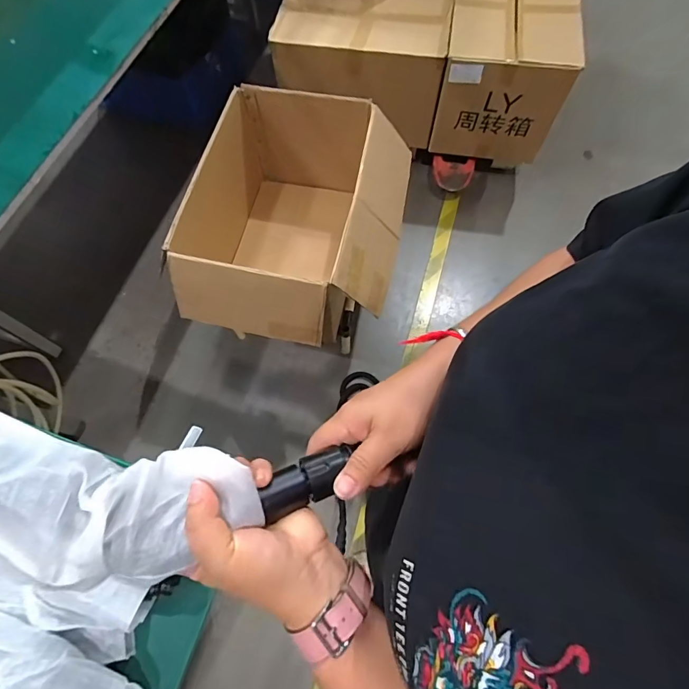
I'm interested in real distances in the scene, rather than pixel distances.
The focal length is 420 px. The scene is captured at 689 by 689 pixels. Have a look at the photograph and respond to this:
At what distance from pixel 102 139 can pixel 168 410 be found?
1.387 meters

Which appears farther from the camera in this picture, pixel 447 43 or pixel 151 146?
pixel 151 146

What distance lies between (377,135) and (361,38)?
1.546 feet

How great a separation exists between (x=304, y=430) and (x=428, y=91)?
1.141 m

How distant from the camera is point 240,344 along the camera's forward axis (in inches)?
56.82

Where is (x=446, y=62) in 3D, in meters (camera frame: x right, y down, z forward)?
(0.300, -0.834, 1.189)

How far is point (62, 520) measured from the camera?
10.08 inches

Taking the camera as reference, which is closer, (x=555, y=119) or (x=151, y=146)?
(x=555, y=119)

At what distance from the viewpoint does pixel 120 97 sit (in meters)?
1.683

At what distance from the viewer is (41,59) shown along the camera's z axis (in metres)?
0.909

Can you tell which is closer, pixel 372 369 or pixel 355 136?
pixel 355 136

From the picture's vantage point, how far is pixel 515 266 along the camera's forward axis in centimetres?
146.5

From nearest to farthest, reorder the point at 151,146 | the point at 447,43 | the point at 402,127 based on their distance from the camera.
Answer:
1. the point at 447,43
2. the point at 402,127
3. the point at 151,146

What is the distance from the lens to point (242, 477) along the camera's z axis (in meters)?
0.280

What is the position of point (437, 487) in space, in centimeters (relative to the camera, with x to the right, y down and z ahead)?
(5.1, 7.9, 24.3)

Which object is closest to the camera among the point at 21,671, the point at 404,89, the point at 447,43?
the point at 21,671

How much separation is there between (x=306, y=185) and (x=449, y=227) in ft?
1.835

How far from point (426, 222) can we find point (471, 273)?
0.259m

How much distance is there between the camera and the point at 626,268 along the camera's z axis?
213 mm

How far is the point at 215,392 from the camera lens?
1329 mm

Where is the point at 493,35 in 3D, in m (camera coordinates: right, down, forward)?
(0.454, -0.943, 1.224)

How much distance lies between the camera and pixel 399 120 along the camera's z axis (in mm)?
1420

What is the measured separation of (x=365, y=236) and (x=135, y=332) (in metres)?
0.915
